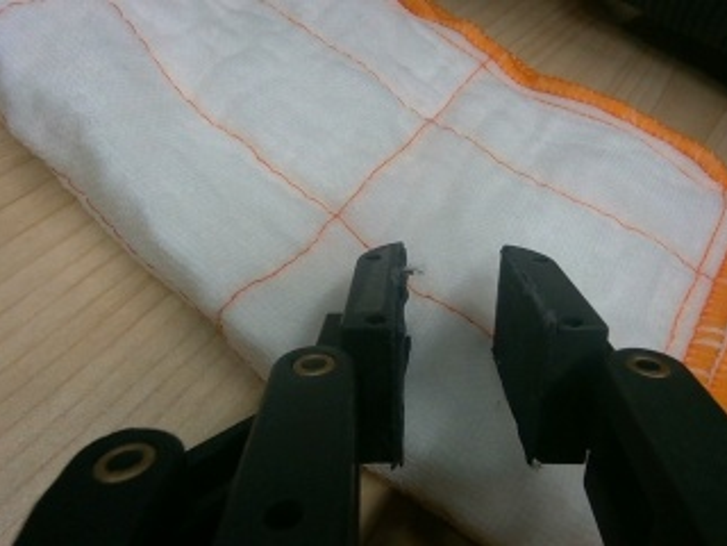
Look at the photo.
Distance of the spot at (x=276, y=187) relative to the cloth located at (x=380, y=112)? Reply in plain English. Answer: The distance is about 0.041 meters.
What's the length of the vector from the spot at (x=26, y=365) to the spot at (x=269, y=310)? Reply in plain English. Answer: Roughly 0.048 meters in a straight line.
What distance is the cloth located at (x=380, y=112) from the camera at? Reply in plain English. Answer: Somewhere near 0.146 meters.
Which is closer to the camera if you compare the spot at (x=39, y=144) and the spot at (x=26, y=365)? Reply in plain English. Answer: The closer one is the spot at (x=26, y=365).
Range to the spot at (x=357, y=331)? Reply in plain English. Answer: It's 0.071 meters away.
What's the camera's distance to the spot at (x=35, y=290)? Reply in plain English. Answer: 0.112 meters, roughly.
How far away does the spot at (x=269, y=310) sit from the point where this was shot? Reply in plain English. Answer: The depth is 0.113 meters.
